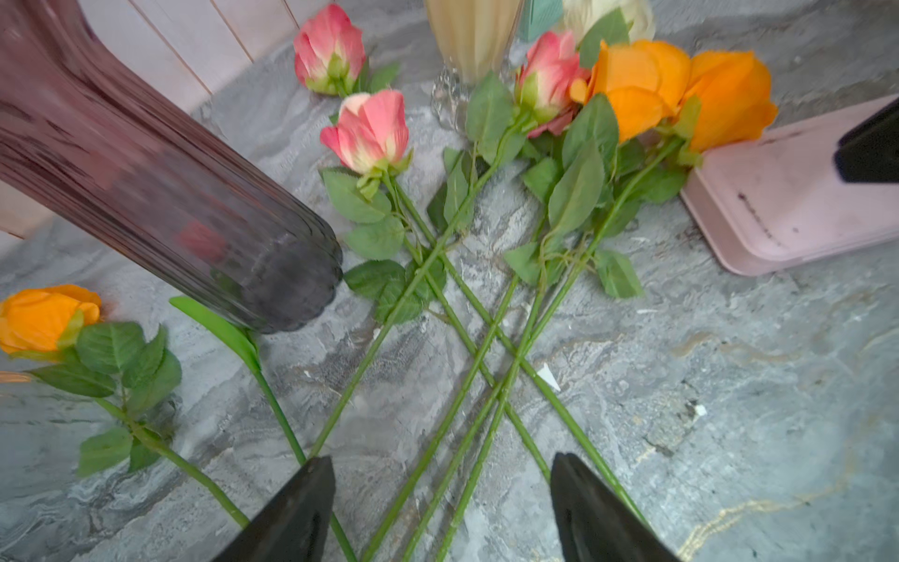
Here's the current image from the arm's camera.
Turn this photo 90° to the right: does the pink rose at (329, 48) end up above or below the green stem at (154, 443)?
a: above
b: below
b
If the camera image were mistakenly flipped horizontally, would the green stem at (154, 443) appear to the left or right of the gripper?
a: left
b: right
b
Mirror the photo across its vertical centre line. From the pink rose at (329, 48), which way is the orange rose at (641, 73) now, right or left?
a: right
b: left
b
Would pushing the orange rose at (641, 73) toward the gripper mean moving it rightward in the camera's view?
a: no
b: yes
a
